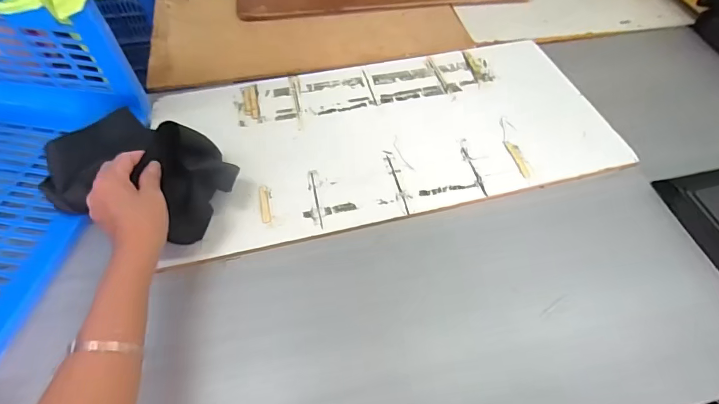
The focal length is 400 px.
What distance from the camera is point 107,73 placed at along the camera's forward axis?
540 millimetres

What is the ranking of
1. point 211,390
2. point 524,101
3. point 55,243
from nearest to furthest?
1. point 211,390
2. point 55,243
3. point 524,101

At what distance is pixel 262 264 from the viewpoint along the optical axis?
47.9 cm

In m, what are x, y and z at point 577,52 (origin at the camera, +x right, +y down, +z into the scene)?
(0.409, -0.281, 0.738)

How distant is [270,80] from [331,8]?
0.22 metres

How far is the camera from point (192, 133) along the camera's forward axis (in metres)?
0.48

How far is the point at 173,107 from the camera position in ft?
2.03

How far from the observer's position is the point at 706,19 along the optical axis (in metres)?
0.74

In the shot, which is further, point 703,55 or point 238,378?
point 703,55

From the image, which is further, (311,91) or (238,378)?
(311,91)

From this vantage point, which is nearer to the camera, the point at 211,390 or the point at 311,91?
the point at 211,390

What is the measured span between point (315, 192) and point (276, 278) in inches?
4.97

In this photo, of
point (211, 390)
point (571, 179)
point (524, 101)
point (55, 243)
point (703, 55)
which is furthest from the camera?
point (703, 55)

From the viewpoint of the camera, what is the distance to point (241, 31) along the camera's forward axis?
736 mm

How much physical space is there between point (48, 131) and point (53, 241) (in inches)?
8.26

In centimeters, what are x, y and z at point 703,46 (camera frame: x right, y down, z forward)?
(62.1, -28.1, 71.0)

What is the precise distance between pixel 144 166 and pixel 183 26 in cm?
41.4

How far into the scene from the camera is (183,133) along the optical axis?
0.47 metres

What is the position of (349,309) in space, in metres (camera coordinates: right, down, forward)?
(-0.012, 0.135, 0.497)

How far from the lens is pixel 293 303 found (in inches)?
18.95

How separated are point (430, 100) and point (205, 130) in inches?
13.90

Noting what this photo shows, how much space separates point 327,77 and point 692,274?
58.1 cm

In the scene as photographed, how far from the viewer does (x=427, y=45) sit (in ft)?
2.35
